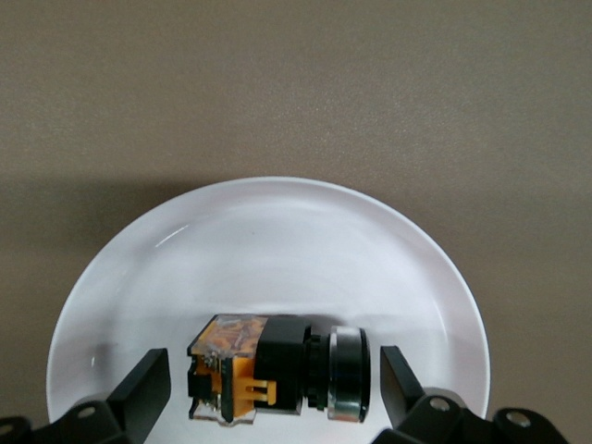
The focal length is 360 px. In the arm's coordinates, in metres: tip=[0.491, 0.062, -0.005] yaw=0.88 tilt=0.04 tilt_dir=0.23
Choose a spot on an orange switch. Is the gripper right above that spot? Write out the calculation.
Orange switch: at (268, 364)
Spot straight below the gripper: (274, 353)
Gap right in the picture ~ -0.001 m
Gap up in the picture ~ 0.014 m (as if seen from straight overhead; perspective puts the point's pixel below the landing spot)
Picture right, in the arm's axes = (cos(yaw), sin(yaw)) = (cos(0.88), sin(0.88)) = (0.637, 0.771)
Picture up, in the arm's axes = (-sin(yaw), cos(yaw)) = (-0.771, 0.637)
Move = gap right * picture right + gap up * picture up = -0.001 * (0.637, 0.771) + 0.014 * (-0.771, 0.637) = (-0.011, 0.008) m
Goal = tip + move = (0.491, 0.062) + (-0.011, 0.008) = (0.480, 0.070) m
Length of the move = sqrt((-0.011)**2 + 0.008**2) = 0.014 m
Lined up (within 0.02 m)? 0.014 < 0.02, so yes
